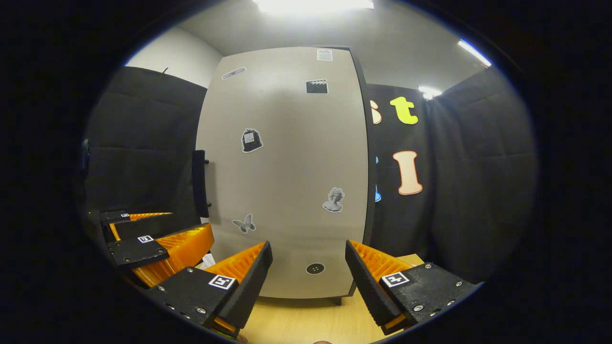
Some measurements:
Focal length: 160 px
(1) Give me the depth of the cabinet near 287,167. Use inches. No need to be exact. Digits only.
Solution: 8
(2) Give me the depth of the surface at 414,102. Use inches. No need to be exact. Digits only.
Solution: 33
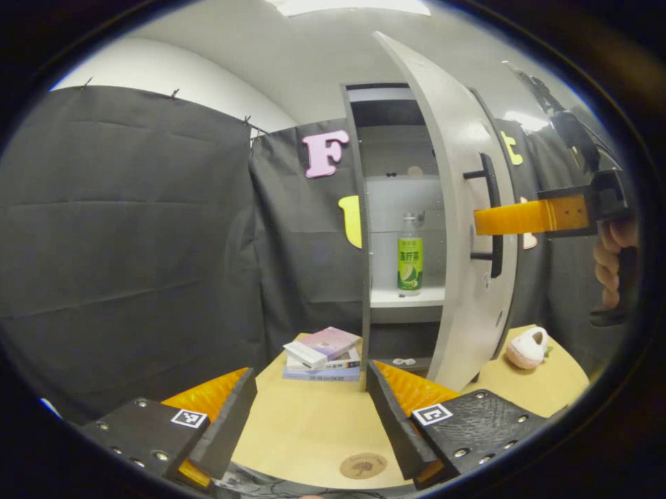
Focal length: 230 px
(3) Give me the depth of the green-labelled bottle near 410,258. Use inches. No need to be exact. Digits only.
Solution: 20
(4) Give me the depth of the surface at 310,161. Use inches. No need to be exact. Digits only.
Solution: 48
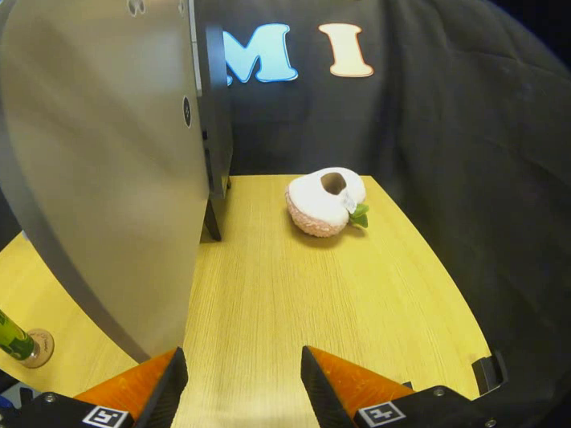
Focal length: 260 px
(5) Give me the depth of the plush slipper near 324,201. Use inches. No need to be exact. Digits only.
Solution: 18
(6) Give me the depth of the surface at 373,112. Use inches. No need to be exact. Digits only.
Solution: 33
